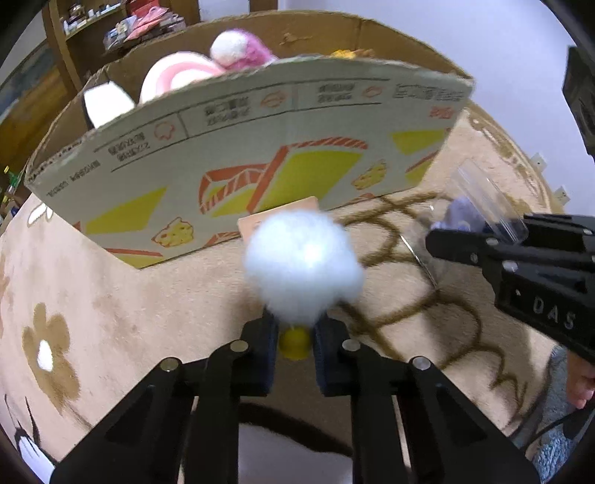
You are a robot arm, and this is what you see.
What depth would a depth sensor at the camera report for the spot at [222, 388]? Measure in inches.
=> About 2.1 in from the camera.
Find the distance between the box at pixel [238, 156] and the camera. Measure in inches.
=> It's 3.5 in away.
Depth to the fluffy white-and-black plush keychain at pixel [303, 260], please. Measure in inches.
=> It's 3.3 in away.
In this picture, how far from the camera is the spot at [157, 194]? Measure in inches.
=> Depth: 3.5 in.
